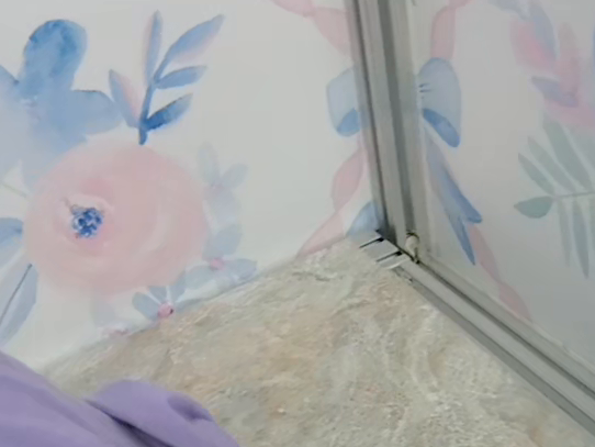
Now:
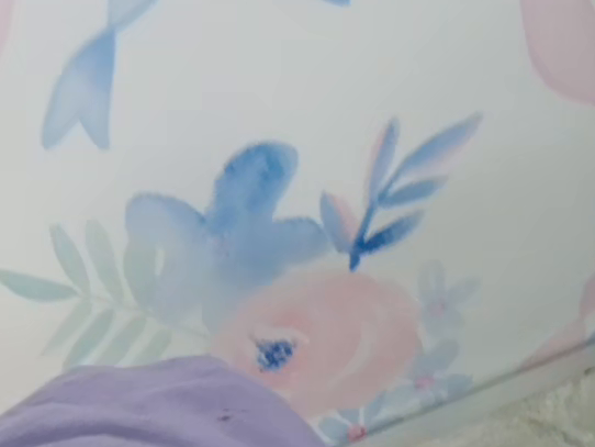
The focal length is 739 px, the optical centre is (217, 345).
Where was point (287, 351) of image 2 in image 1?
[96, 219]
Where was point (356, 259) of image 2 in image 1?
[143, 134]
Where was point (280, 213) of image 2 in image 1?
[77, 84]
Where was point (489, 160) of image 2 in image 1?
[235, 55]
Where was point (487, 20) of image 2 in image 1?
out of view
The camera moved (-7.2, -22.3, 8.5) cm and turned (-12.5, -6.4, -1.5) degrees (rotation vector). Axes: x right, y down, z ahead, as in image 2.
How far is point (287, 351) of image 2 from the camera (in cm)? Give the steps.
Same point in image 1: (96, 219)
Lens distortion: small, but non-square pixels can throw off triangulation
Estimated depth ≈ 46.8 cm
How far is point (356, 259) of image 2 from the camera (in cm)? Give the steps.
Same point in image 1: (143, 134)
Lens distortion: small, but non-square pixels can throw off triangulation
Estimated depth ≈ 43.6 cm
